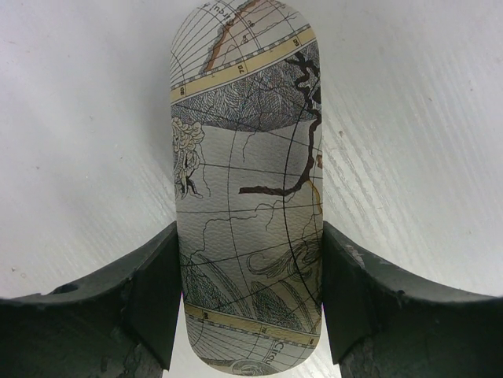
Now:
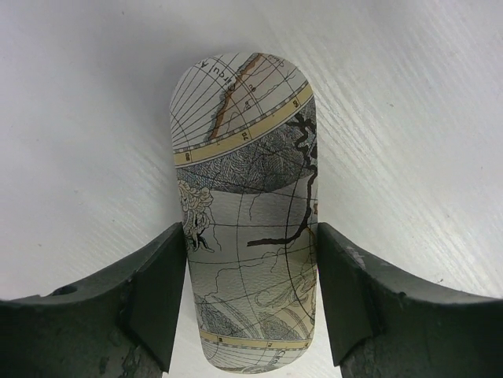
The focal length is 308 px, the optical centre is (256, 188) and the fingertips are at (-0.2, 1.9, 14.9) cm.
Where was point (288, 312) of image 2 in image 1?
[287, 287]
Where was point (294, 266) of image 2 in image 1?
[294, 226]
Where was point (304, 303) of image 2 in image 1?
[307, 279]
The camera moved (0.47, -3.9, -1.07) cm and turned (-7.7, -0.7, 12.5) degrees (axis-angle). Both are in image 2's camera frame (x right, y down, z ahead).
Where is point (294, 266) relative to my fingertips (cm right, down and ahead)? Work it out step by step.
Match in image 1: (294, 226)
Lens distortion: small
With the camera's turn undone = (294, 226) rotated by (7.7, 0.7, -12.5) degrees = (300, 175)
Shift in y = 175 − 266 = -91 px
Pixels from centre = 175 − 188 = -13 px
Depth = (focal length × move down − pixels from centre × move ahead) / shift = (308 × (-3.9) − (-13) × (-1.07)) / (-91) = (-1201.2 − 13.91) / (-91) = -1215.11 / (-91) = 13.4 cm
Right of the camera = (x − centre x) × depth / focal length = (294 − 256) × 13.4 / 308 = 1.7 cm
Down from the camera = (y − centre y) × depth / focal length = (266 − 188) × 13.4 / 308 = 3.4 cm
From the fingertips = (right, down, depth) − fingertips = (1.7, 3.4, 13.4) − (-0.2, 1.9, 14.9) = (1.9, 1.5, -1.5) cm
Between the fingers? yes
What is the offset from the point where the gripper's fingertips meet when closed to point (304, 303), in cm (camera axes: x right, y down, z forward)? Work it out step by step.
Match in image 1: (307, 279)
Lens distortion: small
With the camera's turn undone = (307, 279) rotated by (7.7, 0.7, -12.5) degrees = (323, 223)
Shift in y = 223 − 303 = -80 px
Pixels from centre = 223 − 188 = 35 px
Depth = (focal length × move down − pixels from centre × move ahead) / shift = (308 × (-3.9) − 35 × (-1.07)) / (-80) = (-1201.2 − (-37.45)) / (-80) = -1163.75 / (-80) = 14.5 cm
Right of the camera = (x − centre x) × depth / focal length = (304 − 256) × 14.5 / 308 = 2.3 cm
Down from the camera = (y − centre y) × depth / focal length = (303 − 188) × 14.5 / 308 = 5.4 cm
From the fingertips = (right, down, depth) − fingertips = (2.3, 5.4, 14.5) − (-0.2, 1.9, 14.9) = (2.5, 3.5, -0.4) cm
Between the fingers? no
